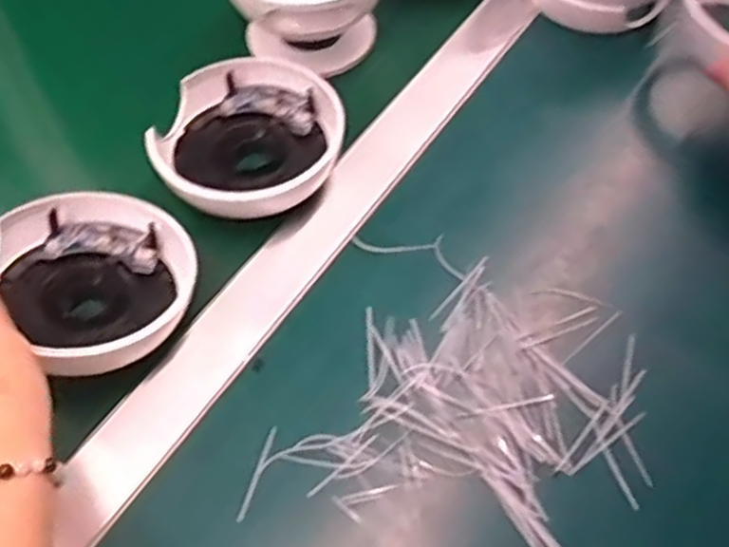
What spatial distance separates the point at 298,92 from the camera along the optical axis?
495 mm

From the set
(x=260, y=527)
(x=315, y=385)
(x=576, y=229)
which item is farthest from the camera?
(x=576, y=229)

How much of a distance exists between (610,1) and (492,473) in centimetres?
35.0

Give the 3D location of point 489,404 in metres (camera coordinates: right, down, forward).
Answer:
(0.066, 0.069, 0.399)

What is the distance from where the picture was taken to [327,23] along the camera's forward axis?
19.39 inches

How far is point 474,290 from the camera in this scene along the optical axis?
0.435 meters

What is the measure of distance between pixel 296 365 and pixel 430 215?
0.410 feet

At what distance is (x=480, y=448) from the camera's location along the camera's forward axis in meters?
0.386

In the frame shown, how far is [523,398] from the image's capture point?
0.401 meters

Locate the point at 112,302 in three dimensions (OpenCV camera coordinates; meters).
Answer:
(-0.143, 0.016, 0.425)

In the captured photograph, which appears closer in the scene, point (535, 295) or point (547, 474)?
point (547, 474)

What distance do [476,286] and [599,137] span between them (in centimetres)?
16.4

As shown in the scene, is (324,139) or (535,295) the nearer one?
(535,295)

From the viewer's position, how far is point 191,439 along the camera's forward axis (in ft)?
1.265

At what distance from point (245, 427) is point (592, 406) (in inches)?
7.24

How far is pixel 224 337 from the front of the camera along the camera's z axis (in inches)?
18.40

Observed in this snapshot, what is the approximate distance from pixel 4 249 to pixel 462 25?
39.0 centimetres

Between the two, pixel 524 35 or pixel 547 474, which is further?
pixel 524 35

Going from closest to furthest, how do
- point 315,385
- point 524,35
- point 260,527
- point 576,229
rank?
point 260,527, point 315,385, point 576,229, point 524,35

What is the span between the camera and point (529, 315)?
0.428 meters

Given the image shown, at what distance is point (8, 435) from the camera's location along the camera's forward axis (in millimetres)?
300

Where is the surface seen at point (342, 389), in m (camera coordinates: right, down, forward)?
(-0.012, 0.063, 0.407)

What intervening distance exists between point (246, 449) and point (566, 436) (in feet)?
0.543
